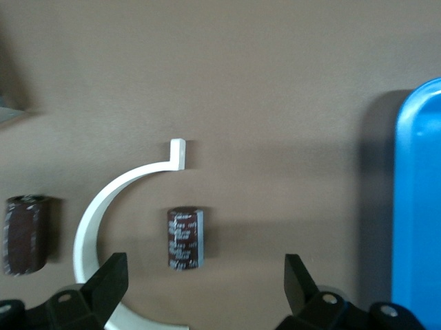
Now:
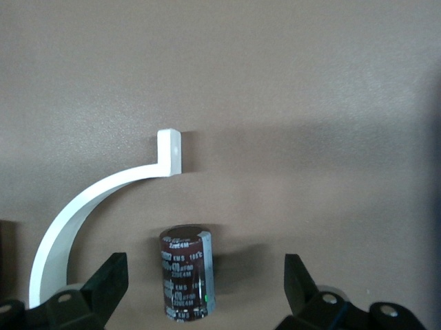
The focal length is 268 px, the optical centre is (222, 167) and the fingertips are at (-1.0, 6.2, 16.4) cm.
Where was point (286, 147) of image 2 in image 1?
[259, 154]
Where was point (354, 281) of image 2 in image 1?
[303, 252]
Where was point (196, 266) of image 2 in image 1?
[192, 232]
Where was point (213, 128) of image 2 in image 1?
[208, 139]
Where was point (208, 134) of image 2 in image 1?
[204, 143]
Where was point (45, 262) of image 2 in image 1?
[85, 232]
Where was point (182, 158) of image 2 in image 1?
[186, 158]
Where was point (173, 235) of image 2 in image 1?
[178, 210]
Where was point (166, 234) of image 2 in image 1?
[172, 210]
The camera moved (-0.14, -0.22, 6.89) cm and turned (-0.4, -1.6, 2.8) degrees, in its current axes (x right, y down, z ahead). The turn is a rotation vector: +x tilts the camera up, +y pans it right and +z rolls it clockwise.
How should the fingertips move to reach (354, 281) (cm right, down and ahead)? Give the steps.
Same point in image 1: (303, 252)
Lens distortion: small
Without the rotation = (303, 252) rotated by (0.4, 1.6, -2.8) degrees = (315, 246)
Disparity in x = 315 - 354 = -39 px
Pixels from centre = 315 - 222 = 93 px
Depth = (focal length * move right - pixels from centre * move ahead) / disparity = (268 * (-0.14) - 93 * 6.89) / (-39) = (-37.52 - 640.77) / (-39) = -678.29 / (-39) = 17.4 cm
Right of the camera ~ 8.7 cm
Down from the camera ~ 7.5 cm
From the fingertips = (right, down, depth) - fingertips = (8.7, 7.5, 17.4) - (-1.0, 6.2, 16.4) = (9.7, 1.3, 1.0) cm
Is that point where the fingertips would close? no
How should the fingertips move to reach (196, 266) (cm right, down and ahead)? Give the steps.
Same point in image 1: (192, 232)
Lens distortion: small
Without the rotation = (192, 232) rotated by (0.4, 1.6, -2.8) degrees = (203, 231)
Disparity in y = 231 - 266 = -35 px
Pixels from centre = 231 - 167 = 64 px
Depth = (focal length * move down - pixels from centre * move ahead) / disparity = (268 * (-0.22) - 64 * 6.89) / (-35) = (-58.96 - 440.96) / (-35) = -499.92 / (-35) = 14.3 cm
Right of the camera = (x - centre x) * depth / focal length = (196 - 222) * 14.3 / 268 = -1.4 cm
Down from the camera = (y - centre y) * depth / focal length = (266 - 167) * 14.3 / 268 = 5.3 cm
From the fingertips = (right, down, depth) - fingertips = (-1.4, 5.3, 14.3) - (-1.0, 6.2, 16.4) = (-0.4, -0.9, -2.1) cm
Is that point where the fingertips would close? maybe
